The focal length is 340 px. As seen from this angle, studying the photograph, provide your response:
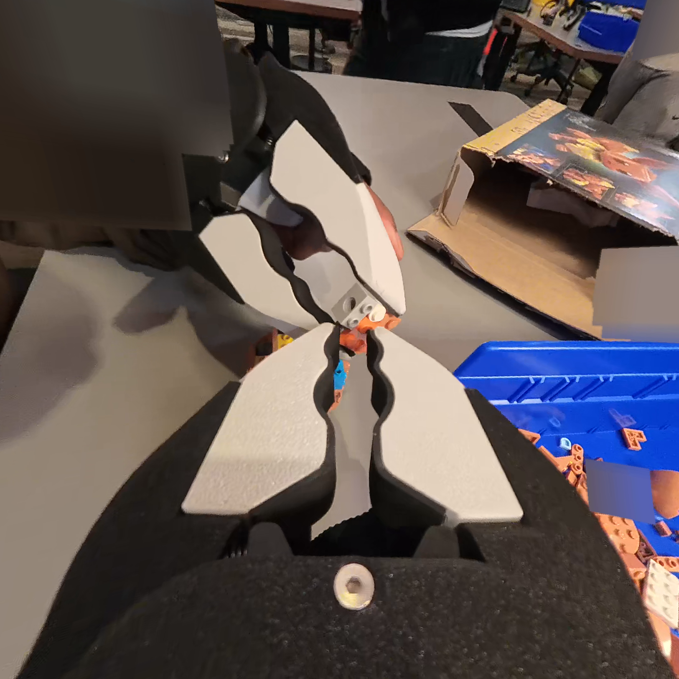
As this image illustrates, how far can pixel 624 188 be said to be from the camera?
13.79 inches

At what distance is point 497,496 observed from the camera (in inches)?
2.54

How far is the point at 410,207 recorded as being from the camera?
0.429 meters

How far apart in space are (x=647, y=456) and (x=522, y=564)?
288 millimetres

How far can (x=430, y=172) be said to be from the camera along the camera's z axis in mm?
488

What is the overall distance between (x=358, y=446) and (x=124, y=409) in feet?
0.529

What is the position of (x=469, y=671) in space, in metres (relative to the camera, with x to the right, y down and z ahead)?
(0.016, 0.042, 0.040)

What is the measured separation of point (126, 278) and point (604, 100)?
2.649 m

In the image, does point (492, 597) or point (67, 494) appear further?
point (67, 494)

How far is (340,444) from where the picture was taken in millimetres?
233

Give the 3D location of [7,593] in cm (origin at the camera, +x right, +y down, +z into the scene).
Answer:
(-16.4, 12.7, 17.0)

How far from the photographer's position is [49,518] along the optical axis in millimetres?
191

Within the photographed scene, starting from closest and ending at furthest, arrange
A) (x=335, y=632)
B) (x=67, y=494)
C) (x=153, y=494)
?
1. (x=335, y=632)
2. (x=153, y=494)
3. (x=67, y=494)

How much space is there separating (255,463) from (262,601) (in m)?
0.028

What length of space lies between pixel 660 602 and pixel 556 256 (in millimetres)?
338

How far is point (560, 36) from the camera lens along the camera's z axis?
1.793 meters

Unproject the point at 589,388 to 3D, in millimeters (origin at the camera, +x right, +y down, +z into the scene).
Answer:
(156, 31, 201)

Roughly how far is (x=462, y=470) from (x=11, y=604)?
0.767ft

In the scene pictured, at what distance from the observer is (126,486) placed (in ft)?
0.223

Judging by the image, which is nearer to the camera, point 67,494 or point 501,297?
point 67,494

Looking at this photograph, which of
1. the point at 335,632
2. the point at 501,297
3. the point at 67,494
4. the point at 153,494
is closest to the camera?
the point at 335,632

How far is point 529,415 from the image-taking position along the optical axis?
22.2cm
